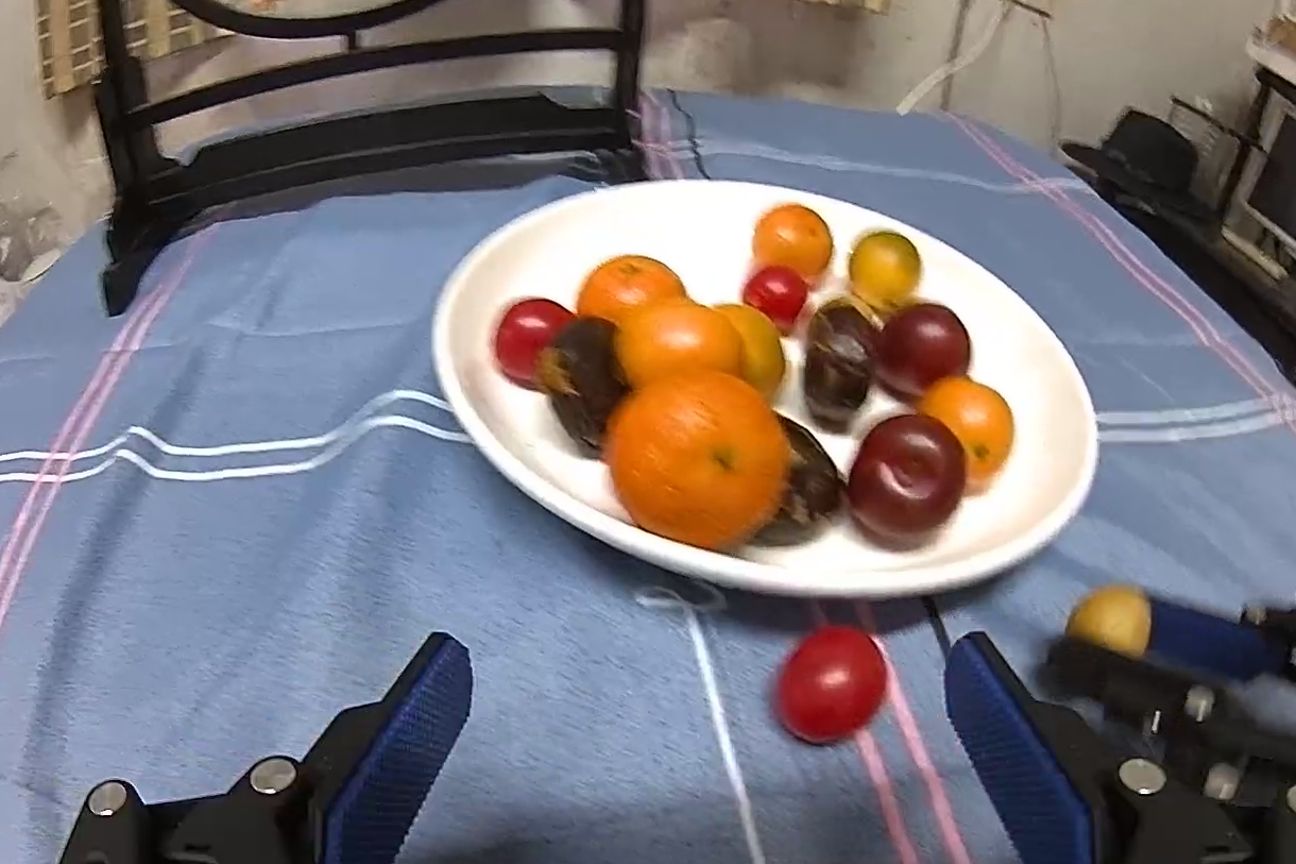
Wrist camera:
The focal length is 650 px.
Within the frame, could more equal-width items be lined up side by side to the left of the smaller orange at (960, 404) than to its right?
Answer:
Yes
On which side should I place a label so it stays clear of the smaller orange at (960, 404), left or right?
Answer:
Left
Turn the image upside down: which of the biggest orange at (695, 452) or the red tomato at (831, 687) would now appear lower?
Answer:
The biggest orange
